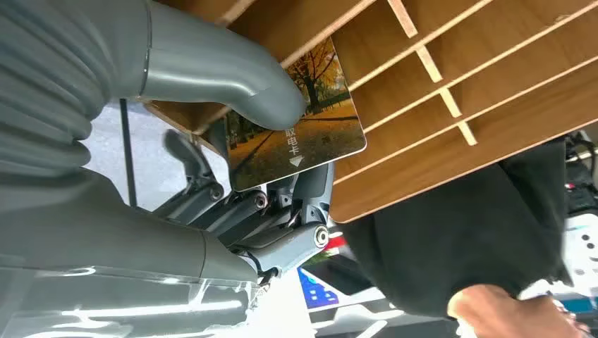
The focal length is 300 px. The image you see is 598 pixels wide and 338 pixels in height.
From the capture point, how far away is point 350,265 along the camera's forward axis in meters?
1.040
